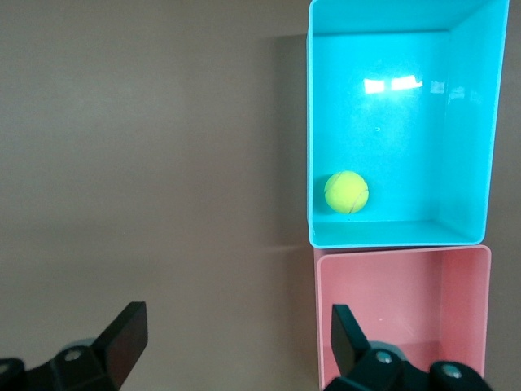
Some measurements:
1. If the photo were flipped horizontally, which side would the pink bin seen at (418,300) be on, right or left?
Left
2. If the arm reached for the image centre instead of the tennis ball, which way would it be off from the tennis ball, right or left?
Left
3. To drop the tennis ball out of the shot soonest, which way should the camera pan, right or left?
Left
